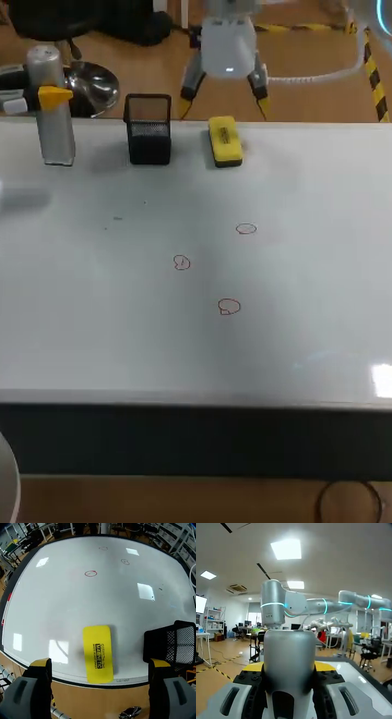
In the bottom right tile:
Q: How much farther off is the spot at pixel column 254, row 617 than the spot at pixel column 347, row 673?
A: 490 cm
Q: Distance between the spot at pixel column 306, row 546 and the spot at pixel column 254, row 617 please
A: 495 cm
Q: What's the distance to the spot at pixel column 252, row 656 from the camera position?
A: 216 cm
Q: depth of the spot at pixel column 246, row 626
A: 521 cm
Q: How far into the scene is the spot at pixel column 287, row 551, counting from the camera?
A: 154 cm
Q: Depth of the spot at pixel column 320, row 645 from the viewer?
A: 161 cm
